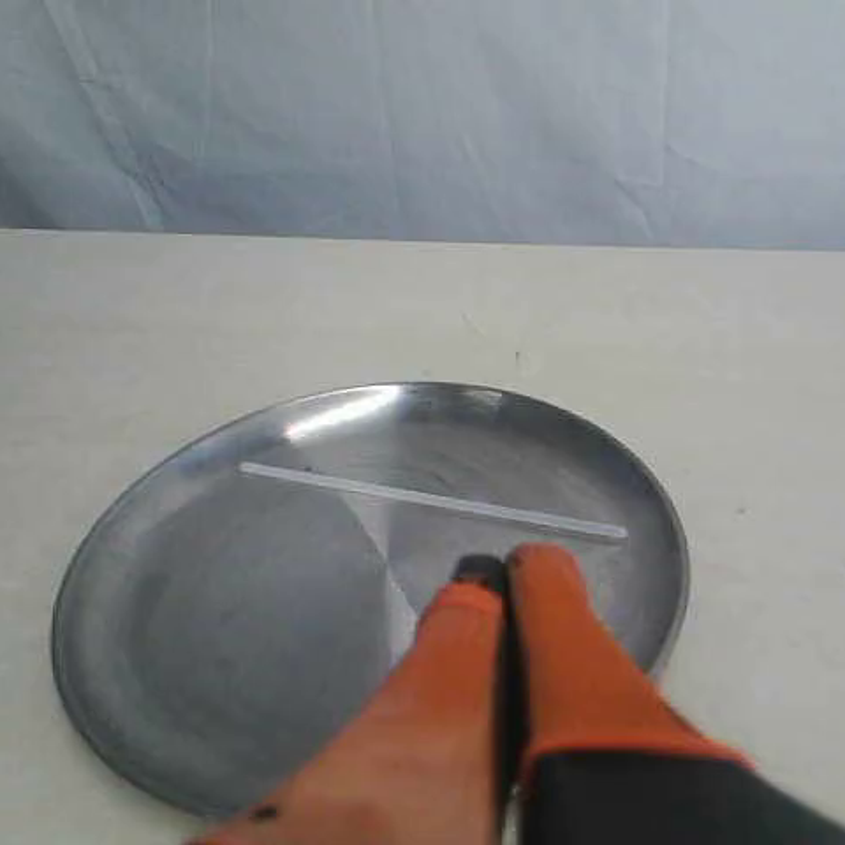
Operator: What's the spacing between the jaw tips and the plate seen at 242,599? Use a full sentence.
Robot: Measured at the fingertips, my distance to the plate seen at 242,599 is 27.7cm.
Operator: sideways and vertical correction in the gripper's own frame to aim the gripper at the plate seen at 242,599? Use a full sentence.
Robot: Aligning the claw with the plate seen at 242,599 in the gripper's frame takes 10.8cm left and 13.7cm down.
